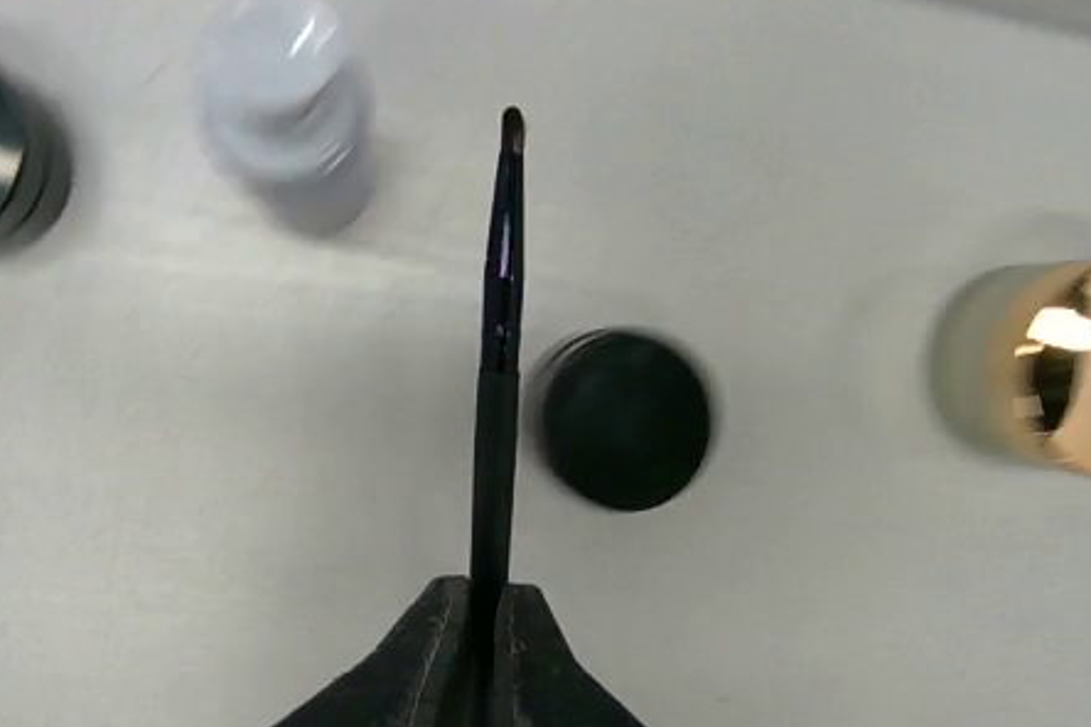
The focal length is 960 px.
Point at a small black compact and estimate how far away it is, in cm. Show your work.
Location: (620, 416)
Edges: (569, 490), (668, 341)
Apparent span = √((668 − 569)² + (490 − 341)²) = 179 px
True span ≈ 4.3 cm
Distance = focal length × true span / apparent span = 960 × 4.3 / 179 = 23.1 cm
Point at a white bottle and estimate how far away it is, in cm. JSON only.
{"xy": [291, 109], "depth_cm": 14.5}
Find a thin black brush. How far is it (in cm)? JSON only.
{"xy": [500, 354], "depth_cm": 16.2}
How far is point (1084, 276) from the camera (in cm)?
23.1
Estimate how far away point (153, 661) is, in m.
0.26
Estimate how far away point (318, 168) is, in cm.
16.8
